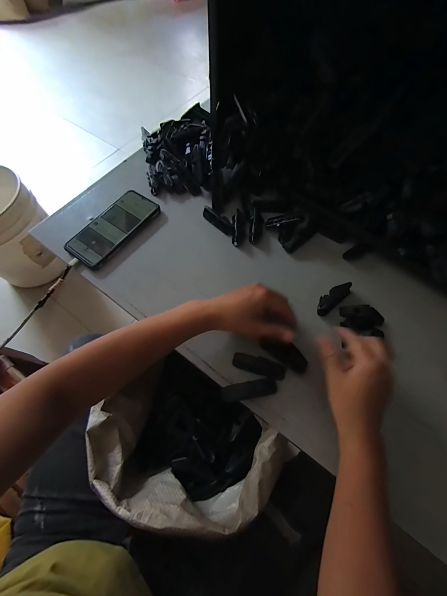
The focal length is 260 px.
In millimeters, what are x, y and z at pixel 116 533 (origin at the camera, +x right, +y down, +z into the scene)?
(-160, 352, 384)

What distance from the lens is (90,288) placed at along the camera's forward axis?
1018 millimetres

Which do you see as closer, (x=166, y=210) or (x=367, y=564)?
(x=367, y=564)

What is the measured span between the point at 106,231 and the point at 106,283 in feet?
0.320

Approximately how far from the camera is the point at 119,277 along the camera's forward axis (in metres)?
0.431

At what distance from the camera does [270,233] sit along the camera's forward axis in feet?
1.530

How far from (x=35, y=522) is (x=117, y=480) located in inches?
5.33

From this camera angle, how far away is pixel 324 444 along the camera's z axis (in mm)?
349

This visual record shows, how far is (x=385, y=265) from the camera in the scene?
435 mm

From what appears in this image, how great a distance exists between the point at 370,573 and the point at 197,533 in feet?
0.627

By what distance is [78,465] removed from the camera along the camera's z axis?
44.9 centimetres

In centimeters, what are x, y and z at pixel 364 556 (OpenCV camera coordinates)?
(13.1, 23.9, 23.7)

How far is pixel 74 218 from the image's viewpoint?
0.512 metres

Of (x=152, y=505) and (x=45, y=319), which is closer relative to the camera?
(x=152, y=505)

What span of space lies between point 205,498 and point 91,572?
183mm

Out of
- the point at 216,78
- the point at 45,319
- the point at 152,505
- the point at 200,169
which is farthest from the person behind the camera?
the point at 45,319

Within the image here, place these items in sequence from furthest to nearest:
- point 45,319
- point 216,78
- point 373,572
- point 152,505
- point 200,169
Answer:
point 45,319
point 200,169
point 216,78
point 152,505
point 373,572

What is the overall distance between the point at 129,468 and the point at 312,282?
46.3cm

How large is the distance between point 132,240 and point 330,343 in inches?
14.38

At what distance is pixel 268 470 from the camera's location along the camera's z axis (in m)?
0.369

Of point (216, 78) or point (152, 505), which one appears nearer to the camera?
point (152, 505)

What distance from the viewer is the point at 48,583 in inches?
11.54

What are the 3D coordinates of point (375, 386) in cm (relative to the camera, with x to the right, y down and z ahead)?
(16.9, 9.9, 28.5)
